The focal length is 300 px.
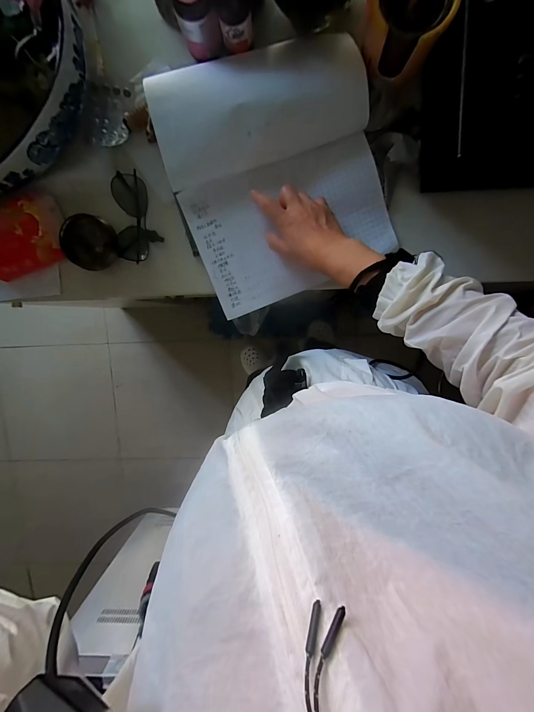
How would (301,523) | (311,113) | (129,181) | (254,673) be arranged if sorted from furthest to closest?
(129,181), (311,113), (301,523), (254,673)

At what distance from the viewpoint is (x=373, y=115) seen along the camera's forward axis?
1.394 feet

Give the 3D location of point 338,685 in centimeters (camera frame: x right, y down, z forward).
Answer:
(2.6, 12.2, 11.0)

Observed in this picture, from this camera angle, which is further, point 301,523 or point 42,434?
point 42,434

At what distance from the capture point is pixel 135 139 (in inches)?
18.68

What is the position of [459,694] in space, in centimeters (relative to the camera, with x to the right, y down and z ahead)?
(6.5, 11.4, 10.1)

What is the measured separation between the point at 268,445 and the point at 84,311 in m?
1.532

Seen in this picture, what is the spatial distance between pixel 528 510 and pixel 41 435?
198.7 centimetres

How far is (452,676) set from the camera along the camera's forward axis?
0.343 feet

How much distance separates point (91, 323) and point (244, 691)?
161.8 centimetres

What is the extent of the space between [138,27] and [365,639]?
2.485 ft

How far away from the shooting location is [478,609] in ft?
0.408

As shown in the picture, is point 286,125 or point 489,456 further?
point 286,125

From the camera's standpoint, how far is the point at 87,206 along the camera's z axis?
48.6 cm

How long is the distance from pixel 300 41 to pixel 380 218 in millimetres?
272

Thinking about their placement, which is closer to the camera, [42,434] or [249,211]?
[249,211]

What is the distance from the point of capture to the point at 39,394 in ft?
5.127

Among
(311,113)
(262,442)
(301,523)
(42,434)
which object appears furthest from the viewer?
(42,434)

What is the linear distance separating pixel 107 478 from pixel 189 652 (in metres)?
1.746

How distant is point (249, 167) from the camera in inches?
17.41

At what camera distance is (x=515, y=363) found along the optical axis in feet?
0.871

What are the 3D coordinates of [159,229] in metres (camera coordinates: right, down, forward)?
(-0.177, -0.210, 0.493)

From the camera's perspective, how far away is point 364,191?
18.11 inches
